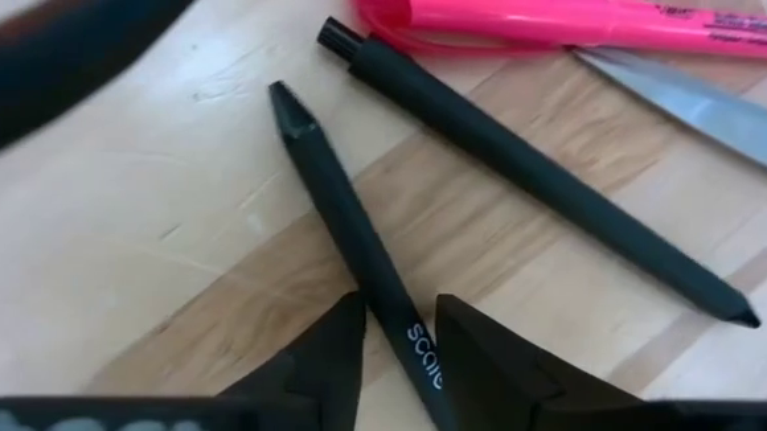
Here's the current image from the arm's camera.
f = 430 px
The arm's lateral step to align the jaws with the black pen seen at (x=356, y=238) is 1 centimetre left.
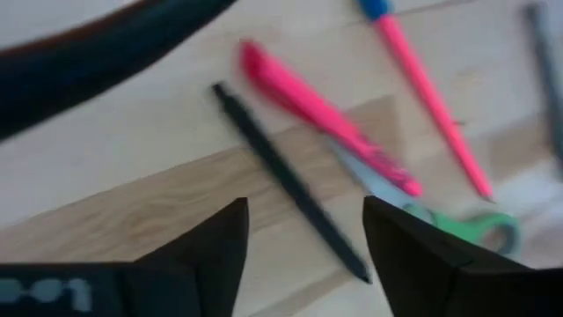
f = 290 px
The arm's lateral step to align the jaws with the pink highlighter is 1 centimetre right.
